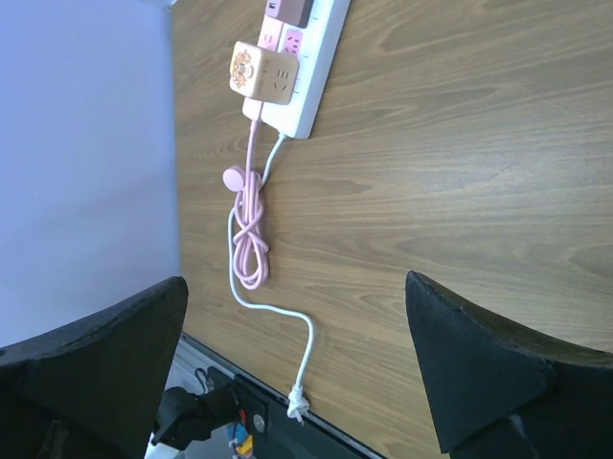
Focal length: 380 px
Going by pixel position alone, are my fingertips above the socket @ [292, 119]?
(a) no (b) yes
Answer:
(a)
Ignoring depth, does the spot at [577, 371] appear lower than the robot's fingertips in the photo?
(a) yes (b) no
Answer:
(a)
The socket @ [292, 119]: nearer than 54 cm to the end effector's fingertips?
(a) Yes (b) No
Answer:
(a)
